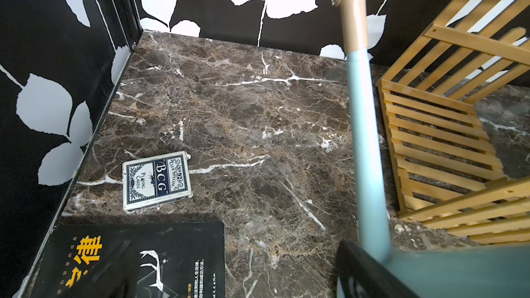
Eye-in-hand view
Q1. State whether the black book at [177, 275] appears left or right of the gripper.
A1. Left.

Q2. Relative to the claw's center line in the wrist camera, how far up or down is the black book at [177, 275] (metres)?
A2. Down 0.159 m.

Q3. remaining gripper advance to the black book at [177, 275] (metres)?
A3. Approx. 0.083 m.

